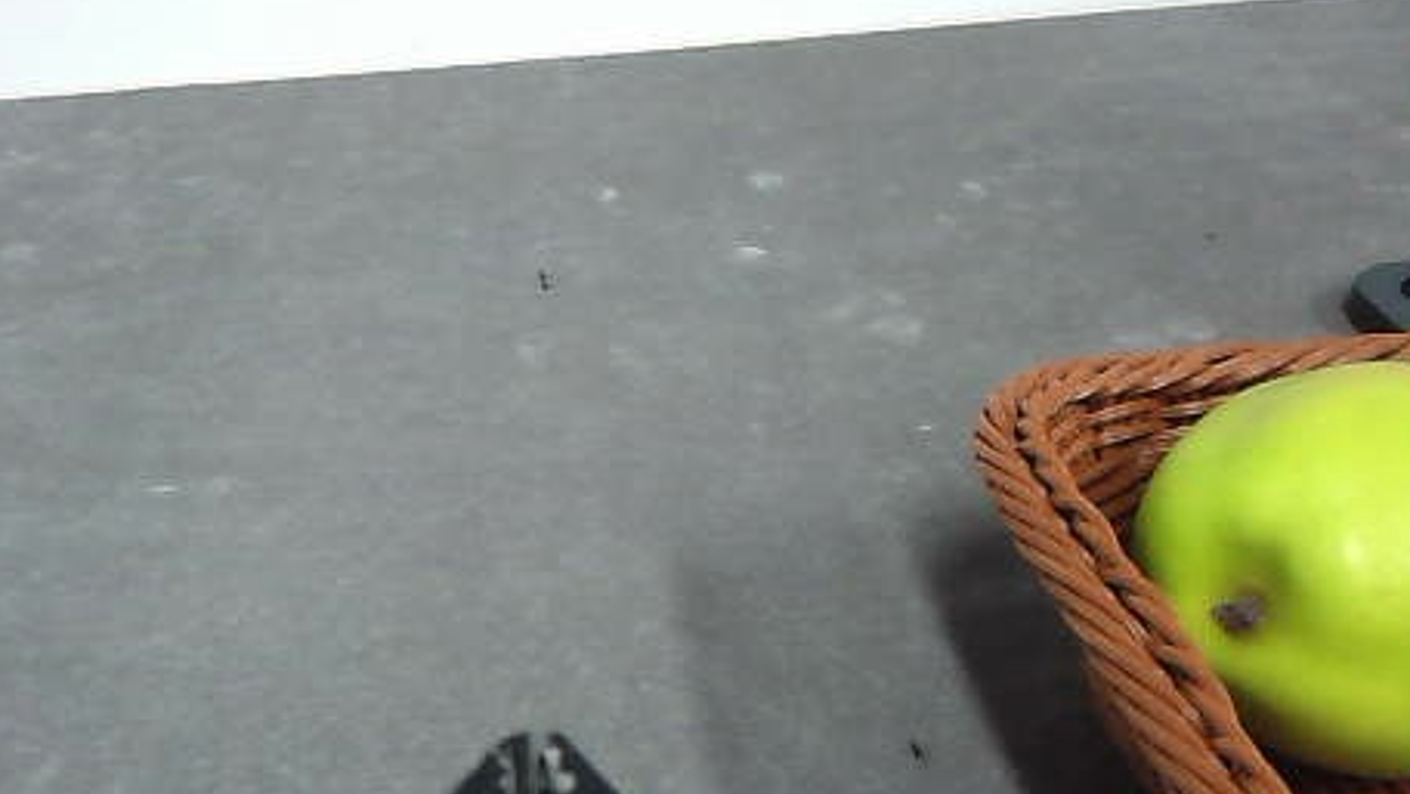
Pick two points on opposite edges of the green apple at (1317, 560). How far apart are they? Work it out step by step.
Physical size ≈ 6.8 cm
Opposite edges: (1317, 372), (1317, 764)
Apparent size = 764 - 372 = 392 px
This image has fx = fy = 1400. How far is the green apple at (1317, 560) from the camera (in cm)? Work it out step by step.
Distance from the camera = focal length × physical size / apparent size = 1400 × 6.8 / 392 = 24.3 cm
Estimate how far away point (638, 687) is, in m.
0.318
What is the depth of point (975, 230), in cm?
51.4
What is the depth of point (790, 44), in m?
0.724
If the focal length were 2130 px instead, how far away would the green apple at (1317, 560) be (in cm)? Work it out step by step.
Distance from the camera = focal length × physical size / apparent size = 2130 × 6.8 / 392 = 36.9 cm
